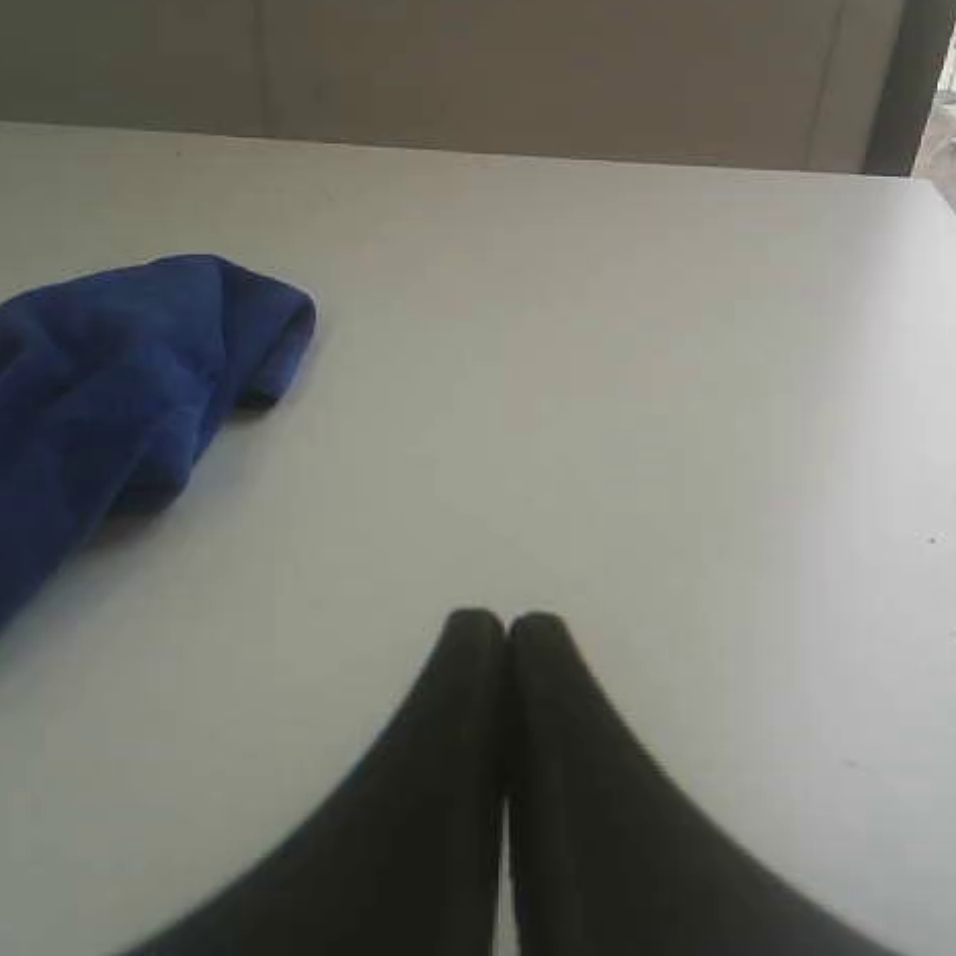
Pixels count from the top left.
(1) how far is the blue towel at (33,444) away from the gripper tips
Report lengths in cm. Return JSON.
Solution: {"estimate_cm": 26.1}
